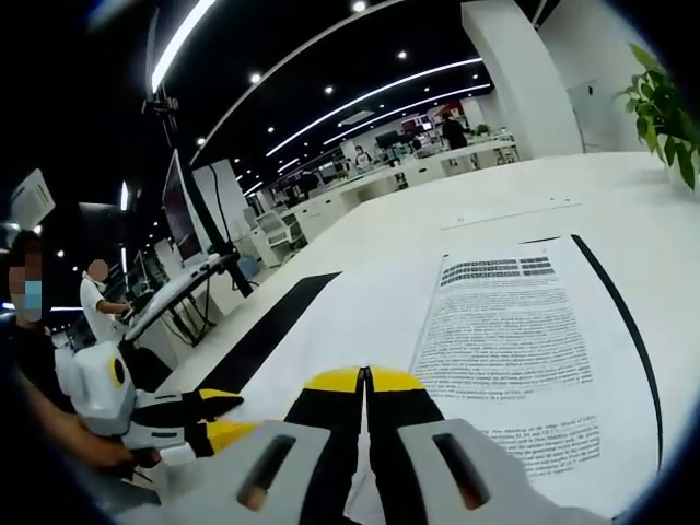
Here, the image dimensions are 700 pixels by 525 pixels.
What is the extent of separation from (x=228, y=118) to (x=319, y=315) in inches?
155.74

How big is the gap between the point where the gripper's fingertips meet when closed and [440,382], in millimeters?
56

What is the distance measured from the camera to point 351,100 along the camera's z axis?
409.1 centimetres

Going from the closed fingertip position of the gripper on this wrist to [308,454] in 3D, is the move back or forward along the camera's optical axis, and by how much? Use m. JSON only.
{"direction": "back", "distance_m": 0.081}

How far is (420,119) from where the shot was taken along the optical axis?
4.05 meters

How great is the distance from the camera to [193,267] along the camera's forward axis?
39.7 cm

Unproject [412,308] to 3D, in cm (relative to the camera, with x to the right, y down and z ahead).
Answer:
(5.4, 4.1, 22.7)

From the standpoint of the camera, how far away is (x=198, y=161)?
352.1 centimetres

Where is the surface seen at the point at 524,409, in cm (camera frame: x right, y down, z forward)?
(9.5, 8.1, 8.8)

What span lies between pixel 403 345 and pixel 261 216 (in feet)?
11.03

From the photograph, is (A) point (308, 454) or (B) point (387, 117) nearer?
(A) point (308, 454)

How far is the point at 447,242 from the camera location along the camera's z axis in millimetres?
346

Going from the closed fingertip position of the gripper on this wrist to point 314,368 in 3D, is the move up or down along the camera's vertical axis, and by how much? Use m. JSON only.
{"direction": "down", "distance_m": 0.035}

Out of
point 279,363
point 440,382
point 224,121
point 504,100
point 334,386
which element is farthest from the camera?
point 224,121

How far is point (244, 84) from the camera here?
2.20 m

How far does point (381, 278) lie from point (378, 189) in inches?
137.77

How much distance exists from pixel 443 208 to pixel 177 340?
5.842ft

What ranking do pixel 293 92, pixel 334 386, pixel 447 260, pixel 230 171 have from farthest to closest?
1. pixel 230 171
2. pixel 293 92
3. pixel 447 260
4. pixel 334 386

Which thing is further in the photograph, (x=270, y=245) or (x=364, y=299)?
(x=270, y=245)

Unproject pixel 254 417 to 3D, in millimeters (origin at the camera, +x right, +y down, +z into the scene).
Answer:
(-99, 141, 170)

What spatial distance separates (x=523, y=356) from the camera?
12.0cm

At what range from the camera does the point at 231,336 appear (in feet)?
1.17

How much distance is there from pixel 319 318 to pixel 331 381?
0.683ft

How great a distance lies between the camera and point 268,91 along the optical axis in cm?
282.7

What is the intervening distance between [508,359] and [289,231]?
3.17m

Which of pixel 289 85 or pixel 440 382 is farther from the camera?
pixel 289 85

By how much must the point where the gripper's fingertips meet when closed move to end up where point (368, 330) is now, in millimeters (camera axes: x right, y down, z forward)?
(5, 1, 101)
